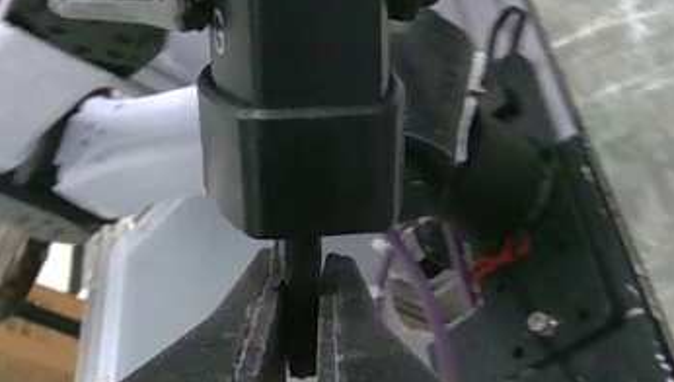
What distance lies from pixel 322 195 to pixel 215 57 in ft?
0.081

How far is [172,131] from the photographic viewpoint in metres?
0.460

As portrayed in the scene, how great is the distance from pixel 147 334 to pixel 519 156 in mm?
458

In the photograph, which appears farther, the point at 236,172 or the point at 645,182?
the point at 645,182

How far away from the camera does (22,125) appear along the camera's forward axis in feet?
1.466

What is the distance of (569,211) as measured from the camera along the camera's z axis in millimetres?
434

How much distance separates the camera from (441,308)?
48.3cm

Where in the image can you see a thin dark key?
[300, 308]

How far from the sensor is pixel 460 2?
0.602 m

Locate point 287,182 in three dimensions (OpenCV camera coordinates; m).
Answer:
(-0.006, -0.001, 0.105)

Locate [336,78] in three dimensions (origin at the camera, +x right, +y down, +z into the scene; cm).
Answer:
(0.0, -1.4, 10.3)

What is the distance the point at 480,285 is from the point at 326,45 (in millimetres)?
379

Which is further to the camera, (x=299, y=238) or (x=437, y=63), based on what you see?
(x=437, y=63)

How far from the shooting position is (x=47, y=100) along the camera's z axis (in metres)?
0.416

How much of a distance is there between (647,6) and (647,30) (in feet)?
0.051

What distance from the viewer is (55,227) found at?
0.524m

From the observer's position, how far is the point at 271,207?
10.7 centimetres

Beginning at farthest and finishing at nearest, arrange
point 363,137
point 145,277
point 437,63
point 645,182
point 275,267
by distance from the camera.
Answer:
point 145,277
point 645,182
point 437,63
point 275,267
point 363,137
